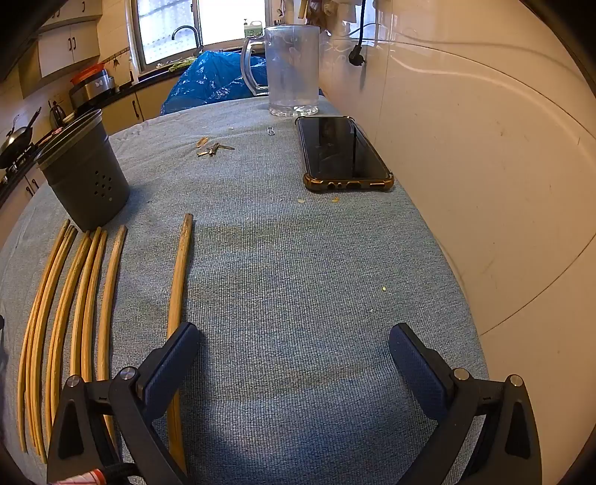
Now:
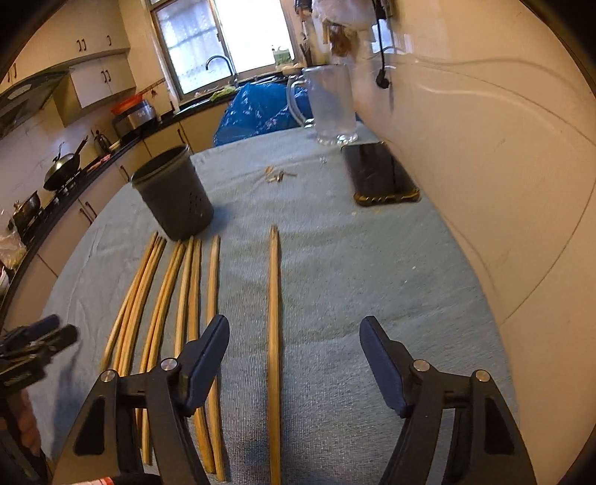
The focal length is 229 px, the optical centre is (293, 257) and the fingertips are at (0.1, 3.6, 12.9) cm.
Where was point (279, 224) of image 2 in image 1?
[198, 212]
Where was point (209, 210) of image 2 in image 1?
[123, 193]
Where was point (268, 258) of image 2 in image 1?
[175, 263]
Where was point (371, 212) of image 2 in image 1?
[325, 200]
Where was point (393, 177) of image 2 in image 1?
[358, 157]
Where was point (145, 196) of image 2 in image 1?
[48, 176]
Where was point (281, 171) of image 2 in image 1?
[216, 144]
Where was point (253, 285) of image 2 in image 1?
[152, 304]
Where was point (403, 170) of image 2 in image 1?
[373, 151]
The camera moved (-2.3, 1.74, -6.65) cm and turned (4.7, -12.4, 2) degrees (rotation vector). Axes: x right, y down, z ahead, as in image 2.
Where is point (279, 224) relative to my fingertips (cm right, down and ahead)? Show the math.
Same point in image 1: (198, 212)
Lens distortion: too large to triangulate
Estimated depth ≈ 25.0 cm
Right of the camera = (x − centre x) × depth ÷ focal length = (279 − 293) × 25.0 ÷ 229 = -1.5 cm
Down from the camera = (y − centre y) × depth ÷ focal length = (224 − 257) × 25.0 ÷ 229 = -3.6 cm
From the fingertips = (right, down, depth) − fingertips = (-1.5, -3.6, 25.0) − (0.1, 3.6, 12.9) = (-1.6, -7.2, 12.1) cm
Would closing now pinch that exact spot? no
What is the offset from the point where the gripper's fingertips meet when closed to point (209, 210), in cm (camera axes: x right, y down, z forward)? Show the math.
Same point in image 1: (123, 193)
Lens distortion: too large to triangulate
Estimated depth ≈ 28.1 cm
Right of the camera ≈ -11.0 cm
Down from the camera ≈ -6.1 cm
From the fingertips = (right, down, depth) − fingertips = (-11.0, -6.1, 28.1) − (0.1, 3.6, 12.9) = (-11.1, -9.7, 15.2) cm
Would closing now pinch that exact spot? no
